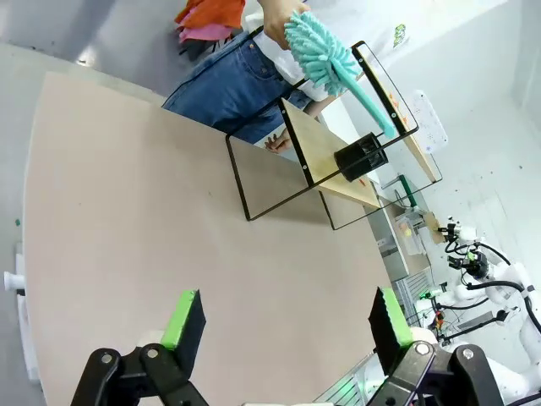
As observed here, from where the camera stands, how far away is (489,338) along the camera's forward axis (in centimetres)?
272.2

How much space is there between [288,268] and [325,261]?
0.570ft

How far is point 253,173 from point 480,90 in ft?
11.28

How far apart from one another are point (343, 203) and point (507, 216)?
9.611ft

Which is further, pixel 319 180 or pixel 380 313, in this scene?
pixel 319 180

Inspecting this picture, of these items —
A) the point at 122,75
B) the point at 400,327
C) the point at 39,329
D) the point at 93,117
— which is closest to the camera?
the point at 400,327

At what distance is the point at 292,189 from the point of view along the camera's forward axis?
80.9 cm

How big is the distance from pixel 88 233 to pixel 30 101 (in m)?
1.07

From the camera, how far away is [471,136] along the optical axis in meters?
3.10

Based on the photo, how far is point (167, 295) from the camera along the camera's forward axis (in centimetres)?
39.5

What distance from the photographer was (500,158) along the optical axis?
9.408ft

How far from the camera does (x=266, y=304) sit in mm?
542

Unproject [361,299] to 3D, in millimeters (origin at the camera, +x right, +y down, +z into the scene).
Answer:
(250, 242, 856)

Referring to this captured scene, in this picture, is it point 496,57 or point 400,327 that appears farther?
point 496,57

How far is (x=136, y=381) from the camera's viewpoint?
8.6 cm

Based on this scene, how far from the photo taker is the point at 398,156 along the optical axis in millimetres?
3595

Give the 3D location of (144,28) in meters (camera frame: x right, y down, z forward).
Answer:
(-0.859, -1.221, 1.586)

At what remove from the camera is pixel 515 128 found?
2729mm

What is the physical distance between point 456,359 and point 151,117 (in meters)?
0.56

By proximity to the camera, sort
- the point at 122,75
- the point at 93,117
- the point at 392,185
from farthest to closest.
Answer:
the point at 392,185, the point at 122,75, the point at 93,117

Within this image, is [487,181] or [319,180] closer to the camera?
[319,180]

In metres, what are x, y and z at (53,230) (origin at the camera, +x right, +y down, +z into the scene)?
(-0.267, 0.016, 0.298)

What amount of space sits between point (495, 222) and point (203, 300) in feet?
11.73
